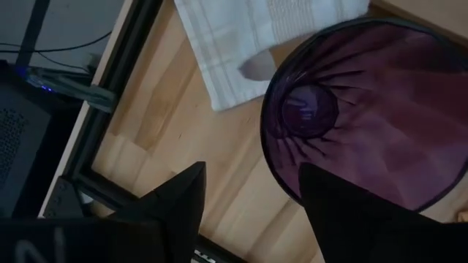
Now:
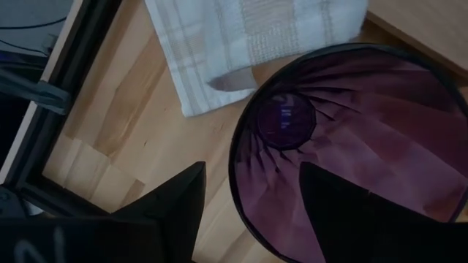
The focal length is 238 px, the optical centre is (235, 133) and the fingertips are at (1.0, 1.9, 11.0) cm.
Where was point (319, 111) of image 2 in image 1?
[339, 98]
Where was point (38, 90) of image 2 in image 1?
[90, 92]
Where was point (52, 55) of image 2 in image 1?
[101, 63]
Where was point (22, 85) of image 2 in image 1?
[77, 88]
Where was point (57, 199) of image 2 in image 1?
[105, 189]
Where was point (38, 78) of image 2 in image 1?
[89, 83]
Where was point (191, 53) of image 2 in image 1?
[219, 54]
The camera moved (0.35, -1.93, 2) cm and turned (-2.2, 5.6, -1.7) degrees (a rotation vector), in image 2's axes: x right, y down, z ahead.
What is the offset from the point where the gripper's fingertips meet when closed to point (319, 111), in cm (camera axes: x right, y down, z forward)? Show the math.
Match in image 1: (339, 98)
Lens distortion: small
Without the rotation = (339, 98) rotated by (2.2, -5.6, 1.7) degrees = (314, 93)
Disparity in y = 93 - 111 = -18 px
Pixels from centre = 93 - 133 = -40 px
Depth = (focal length × move down - pixels from centre × move ahead) / disparity = (238 × (-1.93) - (-40) × 2) / (-18) = (-459.34 - (-80)) / (-18) = -379.34 / (-18) = 21.1 cm
Right of the camera = (x - centre x) × depth / focal length = (319 - 235) × 21.1 / 238 = 7.4 cm
Down from the camera = (y - centre y) × depth / focal length = (111 - 133) × 21.1 / 238 = -2.0 cm
Offset = (right, down, depth) - fingertips = (7.4, -2.0, 21.1) - (1.0, 1.9, 11.0) = (6.4, -3.9, 10.1) cm
Would closing now pinch that exact spot? no
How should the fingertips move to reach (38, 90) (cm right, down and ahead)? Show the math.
Match in image 1: (90, 92)
Lens distortion: small, but the point shifts too little to triangulate reliably
Depth by eye ≈ 22.4 cm
Right of the camera ≈ -18.9 cm
Down from the camera ≈ -4.1 cm
Offset = (right, down, depth) - fingertips = (-18.9, -4.1, 22.4) - (1.0, 1.9, 11.0) = (-19.9, -6.0, 11.4) cm
Would closing now pinch that exact spot? no
